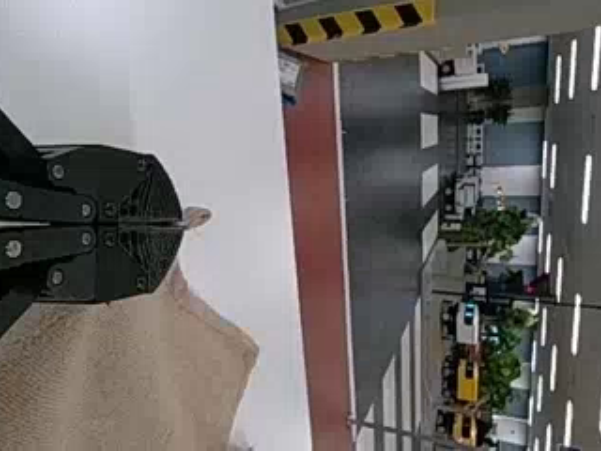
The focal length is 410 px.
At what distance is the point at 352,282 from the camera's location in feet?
11.33

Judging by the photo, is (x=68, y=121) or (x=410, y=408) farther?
(x=410, y=408)

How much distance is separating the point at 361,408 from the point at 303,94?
2.87 metres

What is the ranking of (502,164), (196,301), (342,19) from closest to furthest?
(196,301) < (342,19) < (502,164)

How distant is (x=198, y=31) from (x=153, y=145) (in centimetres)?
12.7

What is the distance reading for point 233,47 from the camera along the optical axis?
0.43 metres

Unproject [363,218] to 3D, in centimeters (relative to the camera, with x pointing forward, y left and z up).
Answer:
(365.5, -57.0, 5.9)

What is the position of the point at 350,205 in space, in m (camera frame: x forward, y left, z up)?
(3.330, -0.411, 0.162)

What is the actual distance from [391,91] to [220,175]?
444.8 cm

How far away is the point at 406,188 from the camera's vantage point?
538.3 centimetres

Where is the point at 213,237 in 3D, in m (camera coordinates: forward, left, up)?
(0.414, 0.087, -0.012)

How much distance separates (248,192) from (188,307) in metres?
0.15

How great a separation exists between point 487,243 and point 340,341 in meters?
6.23

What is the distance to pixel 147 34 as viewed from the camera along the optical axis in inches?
13.18

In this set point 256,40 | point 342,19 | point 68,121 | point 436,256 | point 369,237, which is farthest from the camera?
point 436,256

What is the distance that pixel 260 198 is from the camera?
1.588ft

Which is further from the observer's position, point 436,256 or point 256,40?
point 436,256

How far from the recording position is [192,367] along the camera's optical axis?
0.37 m

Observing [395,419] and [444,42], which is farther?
[395,419]

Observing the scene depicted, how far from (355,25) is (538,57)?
42.436 ft

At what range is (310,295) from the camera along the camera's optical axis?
2.64 meters

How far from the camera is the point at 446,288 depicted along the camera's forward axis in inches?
271.27

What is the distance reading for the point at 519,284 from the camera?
6105 mm
